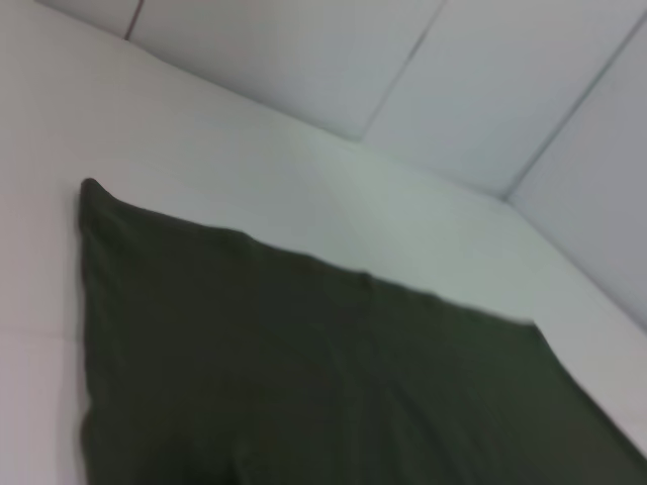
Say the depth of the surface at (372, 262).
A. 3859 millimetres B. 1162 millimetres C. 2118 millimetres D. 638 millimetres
D
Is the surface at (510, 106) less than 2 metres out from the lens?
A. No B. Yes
B
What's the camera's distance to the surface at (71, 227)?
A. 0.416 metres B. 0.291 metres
A
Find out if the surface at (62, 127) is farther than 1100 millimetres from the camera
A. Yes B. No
B
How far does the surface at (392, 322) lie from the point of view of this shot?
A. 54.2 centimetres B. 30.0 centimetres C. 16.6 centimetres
A
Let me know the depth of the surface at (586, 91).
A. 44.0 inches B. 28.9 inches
A
